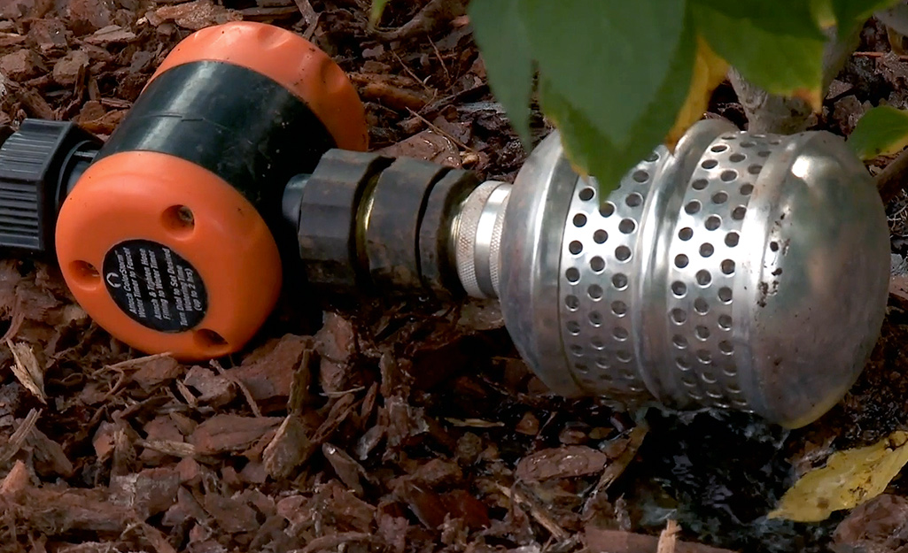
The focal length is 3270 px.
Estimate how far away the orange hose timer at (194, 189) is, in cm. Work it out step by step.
Opposite edges: (311, 42), (115, 335)
Actual span ~ 9.3 cm
Span in pixels = sqrt((311 - 115)**2 + (335 - 42)**2) = 353 px
Distance = focal length * actual span / span in pixels = 3270 * 9.3 / 353 = 86.2 cm
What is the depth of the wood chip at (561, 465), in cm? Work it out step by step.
Opposite edges: (516, 468), (606, 457)
Actual span ~ 2.4 cm
Span in pixels = sqrt((606 - 516)**2 + (468 - 457)**2) = 91 px
Distance = focal length * actual span / span in pixels = 3270 * 2.4 / 91 = 86.2 cm
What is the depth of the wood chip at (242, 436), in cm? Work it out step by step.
Opposite edges: (189, 437), (275, 427)
Actual span ~ 2.3 cm
Span in pixels = sqrt((275 - 189)**2 + (437 - 427)**2) = 87 px
Distance = focal length * actual span / span in pixels = 3270 * 2.3 / 87 = 86.4 cm
